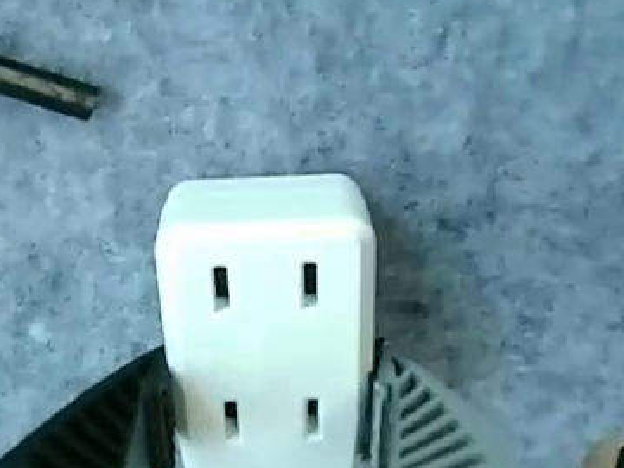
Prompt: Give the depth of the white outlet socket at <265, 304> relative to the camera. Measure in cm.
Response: 10.6 centimeters

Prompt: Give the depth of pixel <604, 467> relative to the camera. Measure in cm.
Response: 13.6 centimeters

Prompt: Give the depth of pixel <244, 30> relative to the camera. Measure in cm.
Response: 11.0 centimeters

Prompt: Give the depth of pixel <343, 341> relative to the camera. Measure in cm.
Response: 10.8 centimeters

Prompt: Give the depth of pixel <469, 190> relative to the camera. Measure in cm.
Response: 11.8 centimeters

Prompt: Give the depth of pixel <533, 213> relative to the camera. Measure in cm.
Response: 11.9 centimeters

